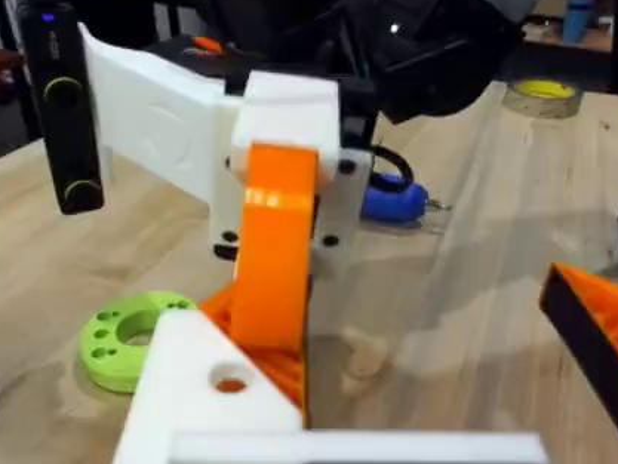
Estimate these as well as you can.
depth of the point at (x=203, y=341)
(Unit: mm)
162 millimetres.
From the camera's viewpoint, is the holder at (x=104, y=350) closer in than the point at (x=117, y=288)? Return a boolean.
True
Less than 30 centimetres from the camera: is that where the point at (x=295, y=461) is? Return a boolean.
True
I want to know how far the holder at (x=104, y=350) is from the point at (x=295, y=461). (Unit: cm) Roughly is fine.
28 centimetres.
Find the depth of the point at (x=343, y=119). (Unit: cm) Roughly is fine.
22 centimetres.
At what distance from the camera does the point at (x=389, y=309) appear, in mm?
431 millimetres.
